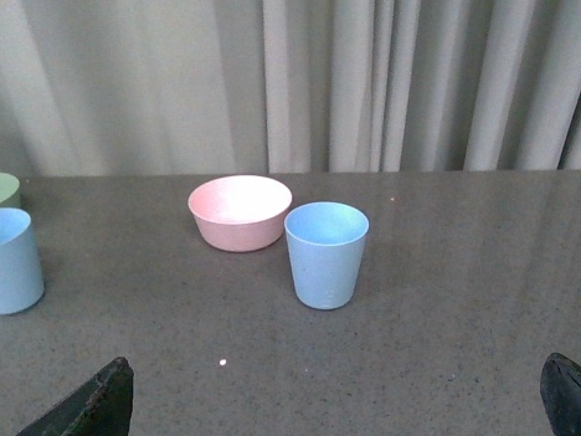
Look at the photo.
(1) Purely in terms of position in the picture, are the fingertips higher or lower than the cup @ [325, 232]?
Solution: Lower.
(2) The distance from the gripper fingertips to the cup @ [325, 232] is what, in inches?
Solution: 15.7 in.
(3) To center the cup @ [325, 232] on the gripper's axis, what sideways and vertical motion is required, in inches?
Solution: Right: 0.9 in, down: 6.2 in.
